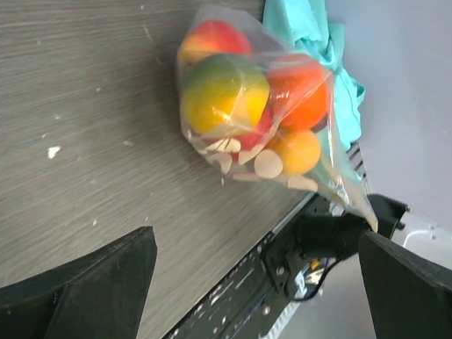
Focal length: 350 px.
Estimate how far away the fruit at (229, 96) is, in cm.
28.2
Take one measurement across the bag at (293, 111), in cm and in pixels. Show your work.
Physical size ≈ 12.9 cm
Edges: (246, 180), (323, 68)
Size in the image = √((323 - 246)² + (180 - 68)²) = 136 px
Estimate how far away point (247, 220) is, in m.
0.44
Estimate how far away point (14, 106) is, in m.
0.24
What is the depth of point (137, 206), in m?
0.31
